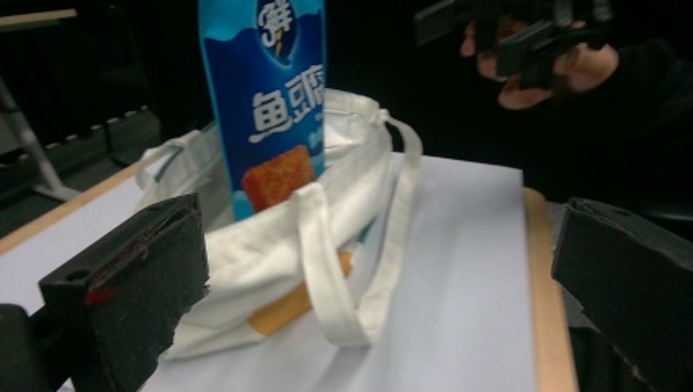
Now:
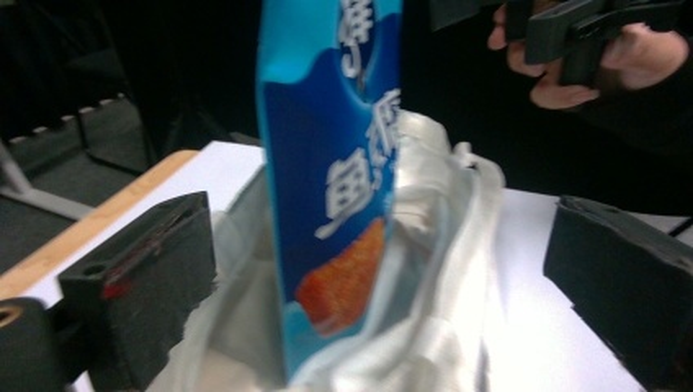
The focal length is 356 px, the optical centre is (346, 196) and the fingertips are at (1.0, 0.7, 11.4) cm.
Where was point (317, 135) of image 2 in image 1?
[244, 73]
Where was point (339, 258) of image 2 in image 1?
[270, 163]
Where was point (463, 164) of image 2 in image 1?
[377, 122]
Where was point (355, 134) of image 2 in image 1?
[273, 81]
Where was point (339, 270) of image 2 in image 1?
[271, 173]
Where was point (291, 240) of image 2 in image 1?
[231, 139]
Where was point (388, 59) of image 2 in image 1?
[309, 44]
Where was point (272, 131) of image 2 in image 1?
[212, 67]
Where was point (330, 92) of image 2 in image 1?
[252, 51]
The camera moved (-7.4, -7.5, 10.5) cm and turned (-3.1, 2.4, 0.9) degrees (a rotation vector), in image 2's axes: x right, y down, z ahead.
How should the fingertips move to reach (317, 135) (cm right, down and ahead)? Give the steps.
Match in image 1: (244, 73)
Lens distortion: small
Without the rotation = (244, 73) rotated by (3.1, -2.4, -0.9) degrees = (223, 51)
Parallax in x = 223 - 317 = -94 px
Pixels from centre = 223 - 346 = -123 px
Depth = (focal length · move right - pixels from centre · move ahead) / parallax = (356 · (-7.4) - (-123) · 10.5) / (-94) = (-2634.4 - (-1291.5)) / (-94) = -1342.9 / (-94) = 14.3 cm
Right of the camera = (x - centre x) · depth / focal length = (317 - 346) · 14.3 / 356 = -1.2 cm
Down from the camera = (y - centre y) · depth / focal length = (135 - 196) · 14.3 / 356 = -2.5 cm
Offset = (right, down, depth) - fingertips = (-1.2, -2.5, 14.3) - (1.0, 0.7, 11.4) = (-2.2, -3.2, 2.9) cm
Between the fingers? no
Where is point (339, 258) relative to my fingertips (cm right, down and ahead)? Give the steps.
Match in image 1: (270, 163)
Lens distortion: small
Without the rotation = (270, 163) rotated by (3.1, -2.4, -0.9) degrees = (253, 144)
Parallax in y = 144 - 258 = -114 px
Pixels from centre = 144 - 196 = -52 px
Depth = (focal length · move down - pixels from centre · move ahead) / parallax = (356 · (-7.5) - (-52) · 10.5) / (-114) = (-2670 - (-546)) / (-114) = -2124 / (-114) = 18.6 cm
Right of the camera = (x - centre x) · depth / focal length = (339 - 346) · 18.6 / 356 = -0.4 cm
Down from the camera = (y - centre y) · depth / focal length = (258 - 196) · 18.6 / 356 = 3.2 cm
Offset = (right, down, depth) - fingertips = (-0.4, 3.2, 18.6) - (1.0, 0.7, 11.4) = (-1.4, 2.5, 7.2) cm
Between the fingers? no
